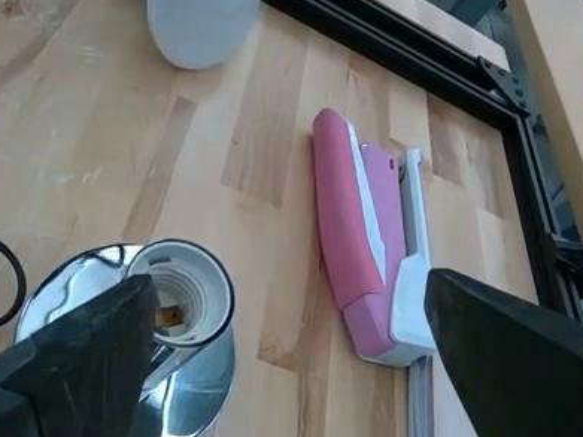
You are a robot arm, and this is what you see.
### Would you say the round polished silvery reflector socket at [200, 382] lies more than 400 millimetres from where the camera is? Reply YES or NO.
NO

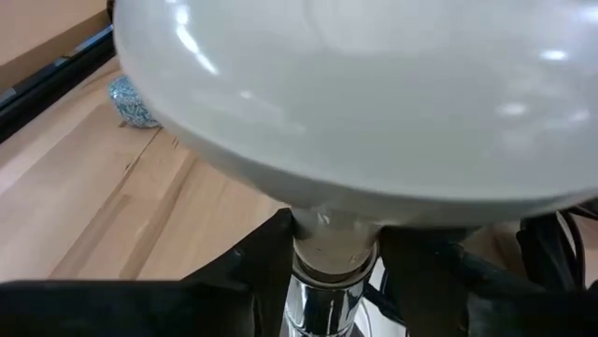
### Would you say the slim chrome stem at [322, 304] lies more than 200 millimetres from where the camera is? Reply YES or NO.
NO

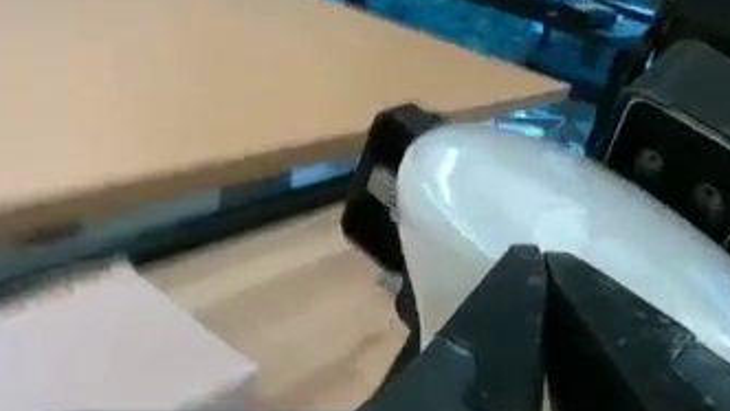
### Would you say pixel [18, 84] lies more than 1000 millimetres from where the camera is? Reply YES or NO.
NO

